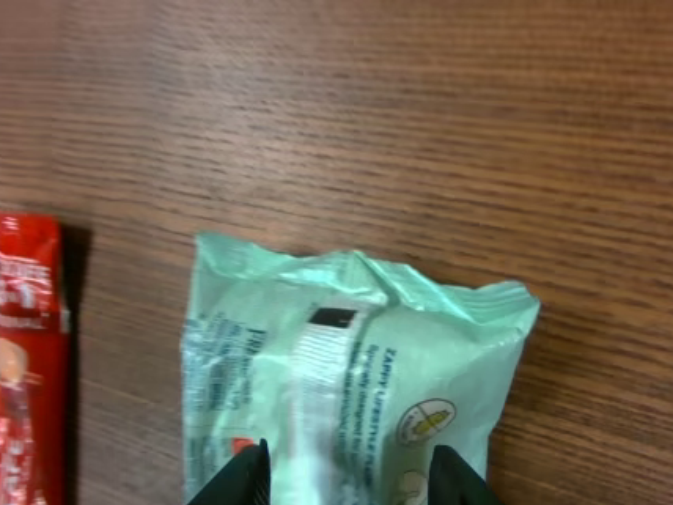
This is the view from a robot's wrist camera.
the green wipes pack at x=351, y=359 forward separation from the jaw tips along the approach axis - 11 mm
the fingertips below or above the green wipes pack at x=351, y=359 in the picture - below
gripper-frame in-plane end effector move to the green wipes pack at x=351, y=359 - right 1 mm, up 17 mm
